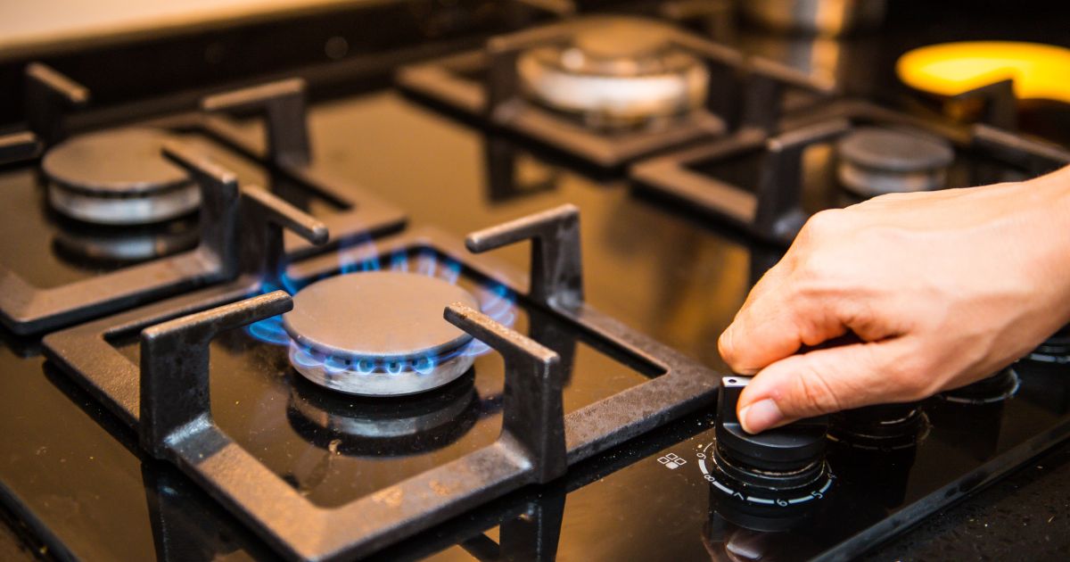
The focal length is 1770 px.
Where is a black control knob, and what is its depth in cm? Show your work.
Location: (767, 446)
Opposite edges: (717, 422), (825, 475)
Apparent size = √((825 - 717)² + (475 - 422)²) = 120 px
Physical size ≈ 4.1 cm
Distance from the camera = focal length × physical size / apparent size = 1770 × 4.1 / 120 = 60.5 cm
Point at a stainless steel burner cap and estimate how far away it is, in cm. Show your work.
Location: (379, 333)
Opposite edges: (287, 331), (471, 337)
Apparent size = √((471 - 287)² + (337 - 331)²) = 184 px
Physical size ≈ 6.7 cm
Distance from the camera = focal length × physical size / apparent size = 1770 × 6.7 / 184 = 64.5 cm
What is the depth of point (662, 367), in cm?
67.0
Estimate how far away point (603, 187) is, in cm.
86.5
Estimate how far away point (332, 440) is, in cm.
62.4
